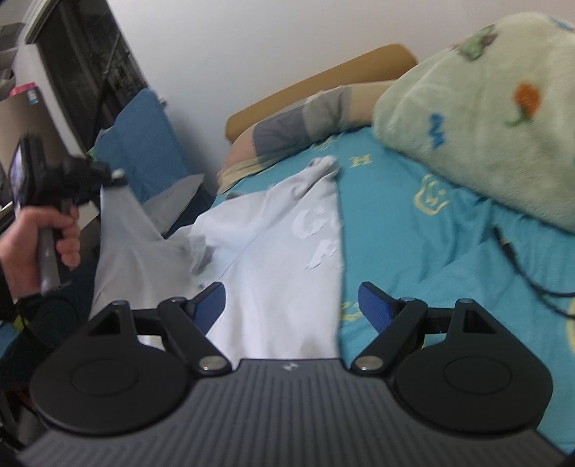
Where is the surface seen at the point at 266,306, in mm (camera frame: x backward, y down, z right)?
(-278, 90, -28)

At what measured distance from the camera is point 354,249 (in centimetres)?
30.8

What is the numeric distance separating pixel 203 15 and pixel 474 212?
50.14 inches

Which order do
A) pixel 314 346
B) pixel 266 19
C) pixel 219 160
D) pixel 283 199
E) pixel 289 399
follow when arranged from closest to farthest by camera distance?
1. pixel 289 399
2. pixel 314 346
3. pixel 283 199
4. pixel 266 19
5. pixel 219 160

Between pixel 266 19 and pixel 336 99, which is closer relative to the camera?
pixel 336 99

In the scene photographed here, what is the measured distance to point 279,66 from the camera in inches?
39.19

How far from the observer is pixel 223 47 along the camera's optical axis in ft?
3.18

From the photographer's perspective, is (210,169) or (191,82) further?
(210,169)

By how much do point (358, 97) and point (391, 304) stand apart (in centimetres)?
69.5

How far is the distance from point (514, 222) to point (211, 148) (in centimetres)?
127.0

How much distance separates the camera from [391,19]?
80.3 cm

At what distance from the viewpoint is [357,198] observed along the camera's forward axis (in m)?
0.40

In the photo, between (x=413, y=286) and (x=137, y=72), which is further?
(x=137, y=72)

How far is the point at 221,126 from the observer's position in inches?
46.36

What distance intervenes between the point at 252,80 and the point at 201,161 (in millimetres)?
494

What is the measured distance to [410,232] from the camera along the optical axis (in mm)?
290

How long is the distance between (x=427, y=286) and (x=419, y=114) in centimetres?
26.7

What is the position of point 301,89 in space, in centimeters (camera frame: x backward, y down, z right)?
(-95.5, -52.7, 3.5)

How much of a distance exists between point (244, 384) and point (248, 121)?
1.08 metres

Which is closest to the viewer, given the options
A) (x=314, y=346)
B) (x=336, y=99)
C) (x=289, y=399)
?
(x=289, y=399)

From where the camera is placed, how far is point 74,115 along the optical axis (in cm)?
130.3

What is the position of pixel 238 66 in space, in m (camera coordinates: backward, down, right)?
(-1.014, -0.691, -0.239)

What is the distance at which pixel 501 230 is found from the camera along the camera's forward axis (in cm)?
23.7
